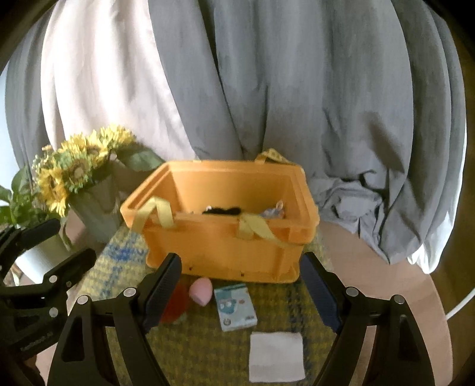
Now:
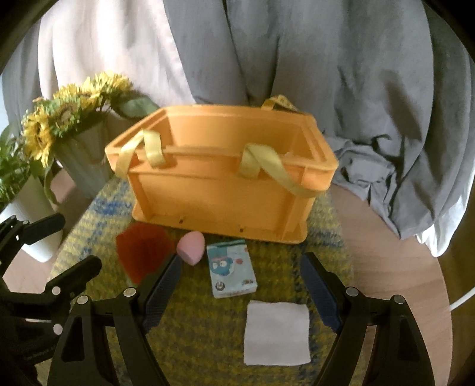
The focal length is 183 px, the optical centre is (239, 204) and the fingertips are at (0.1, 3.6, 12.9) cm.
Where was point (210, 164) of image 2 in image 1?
[213, 228]
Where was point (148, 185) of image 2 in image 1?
[160, 240]
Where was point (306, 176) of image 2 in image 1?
[292, 234]
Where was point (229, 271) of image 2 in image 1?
[234, 310]
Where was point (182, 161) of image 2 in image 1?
[190, 226]
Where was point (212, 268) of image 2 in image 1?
[220, 308]
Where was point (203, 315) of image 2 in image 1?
[214, 345]
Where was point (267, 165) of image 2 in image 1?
[259, 230]
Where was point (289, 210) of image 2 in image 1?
[282, 257]
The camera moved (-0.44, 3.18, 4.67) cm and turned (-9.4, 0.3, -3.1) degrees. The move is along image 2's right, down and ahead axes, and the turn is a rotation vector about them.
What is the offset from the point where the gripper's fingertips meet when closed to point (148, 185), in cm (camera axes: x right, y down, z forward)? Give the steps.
Same point in image 1: (160, 240)
Lens distortion: too large to triangulate
Estimated depth ≈ 23.1 cm
Right of the camera ≈ -12.6 cm
Down from the camera ≈ -2.6 cm
From the fingertips = (right, down, depth) - fingertips = (-12.6, -2.6, 23.1) - (0.1, 3.6, 12.9) = (-12.7, -6.2, 10.2) cm
Would closing now pinch that exact spot? no
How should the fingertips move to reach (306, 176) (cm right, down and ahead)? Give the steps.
Same point in image 1: (292, 234)
Lens distortion: too large to triangulate
Estimated depth ≈ 17.2 cm
Right of the camera ≈ 6.7 cm
Down from the camera ≈ -2.8 cm
From the fingertips = (right, down, depth) - fingertips = (6.7, -2.8, 17.2) - (0.1, 3.6, 12.9) = (6.6, -6.4, 4.3) cm
Would closing now pinch that exact spot? no
